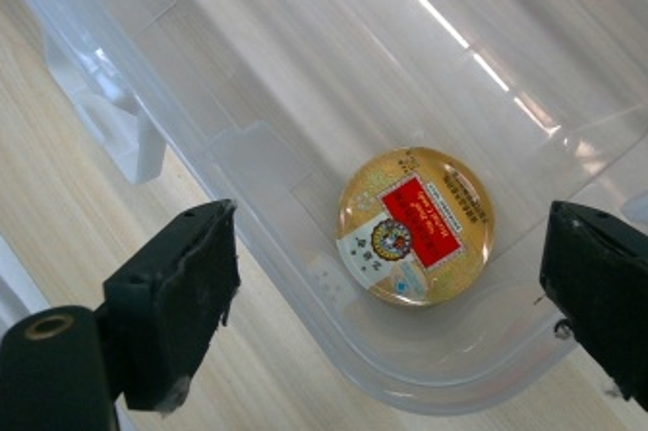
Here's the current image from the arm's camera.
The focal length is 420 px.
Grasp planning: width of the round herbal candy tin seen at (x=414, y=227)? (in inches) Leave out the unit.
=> 2.6
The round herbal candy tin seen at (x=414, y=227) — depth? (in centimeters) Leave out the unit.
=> 17.9
